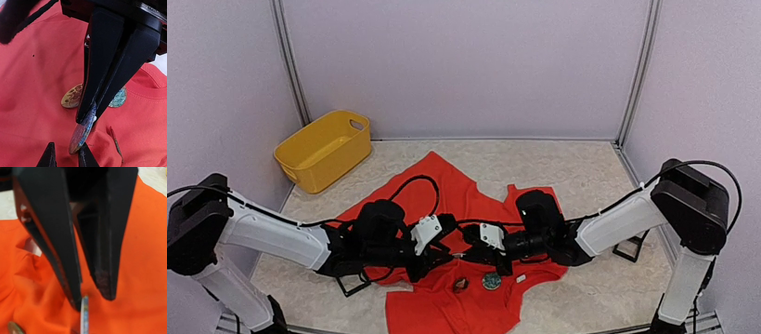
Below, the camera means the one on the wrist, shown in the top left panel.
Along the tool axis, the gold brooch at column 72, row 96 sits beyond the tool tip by 9.3 cm.
